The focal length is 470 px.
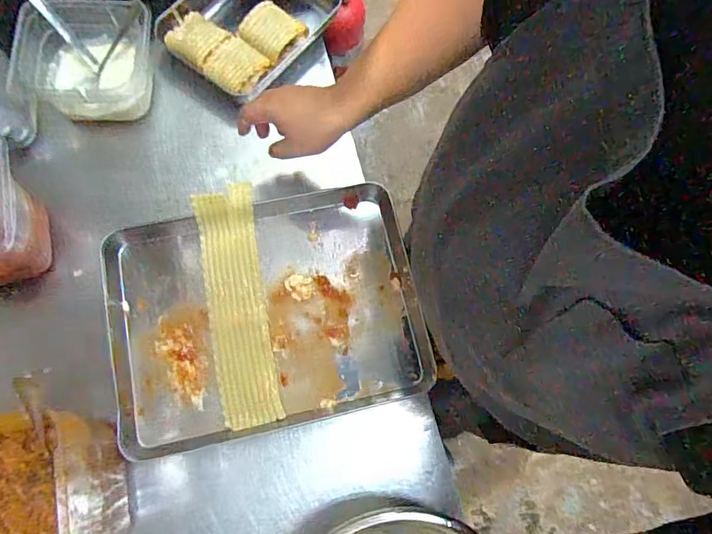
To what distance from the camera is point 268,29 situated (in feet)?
2.38

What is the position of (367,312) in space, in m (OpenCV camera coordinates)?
(0.016, 0.062, 0.653)

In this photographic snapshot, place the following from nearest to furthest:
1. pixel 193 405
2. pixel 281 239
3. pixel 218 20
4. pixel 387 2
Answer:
pixel 193 405, pixel 281 239, pixel 218 20, pixel 387 2

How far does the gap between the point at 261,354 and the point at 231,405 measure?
0.240ft

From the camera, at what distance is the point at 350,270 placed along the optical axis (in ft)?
2.18

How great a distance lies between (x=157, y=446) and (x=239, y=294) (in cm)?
21.3

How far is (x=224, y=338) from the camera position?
629mm

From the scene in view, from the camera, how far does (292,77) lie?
29.90 inches

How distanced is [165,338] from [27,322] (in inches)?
6.61

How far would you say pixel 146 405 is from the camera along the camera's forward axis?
1.972 feet

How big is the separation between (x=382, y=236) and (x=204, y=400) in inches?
12.68

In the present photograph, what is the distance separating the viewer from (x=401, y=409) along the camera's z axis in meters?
0.60

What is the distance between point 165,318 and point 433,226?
1.326 ft

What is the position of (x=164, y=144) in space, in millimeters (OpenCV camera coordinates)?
(-292, -186, 723)

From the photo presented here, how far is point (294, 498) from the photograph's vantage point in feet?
1.93

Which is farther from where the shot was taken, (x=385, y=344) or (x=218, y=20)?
(x=218, y=20)

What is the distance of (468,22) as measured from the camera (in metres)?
0.47

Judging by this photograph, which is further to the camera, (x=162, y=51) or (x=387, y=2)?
(x=387, y=2)

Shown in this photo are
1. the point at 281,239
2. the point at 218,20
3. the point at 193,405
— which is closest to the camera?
the point at 193,405

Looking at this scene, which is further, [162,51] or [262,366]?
[162,51]

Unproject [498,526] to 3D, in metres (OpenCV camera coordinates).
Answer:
(0.378, 0.685, 1.252)

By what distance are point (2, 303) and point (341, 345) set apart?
1.402 feet

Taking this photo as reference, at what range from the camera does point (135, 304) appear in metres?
0.63
